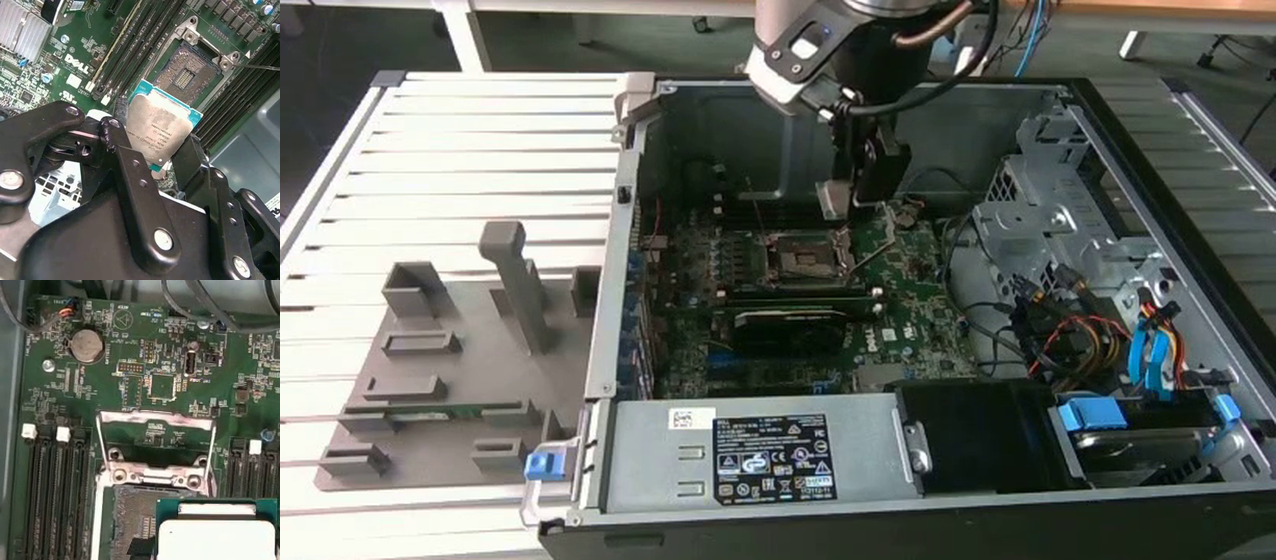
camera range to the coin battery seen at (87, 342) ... 0.261m
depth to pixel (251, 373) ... 0.257m
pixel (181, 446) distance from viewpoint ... 0.266m
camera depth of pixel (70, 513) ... 0.276m
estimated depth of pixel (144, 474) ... 0.261m
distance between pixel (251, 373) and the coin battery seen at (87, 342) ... 0.106m
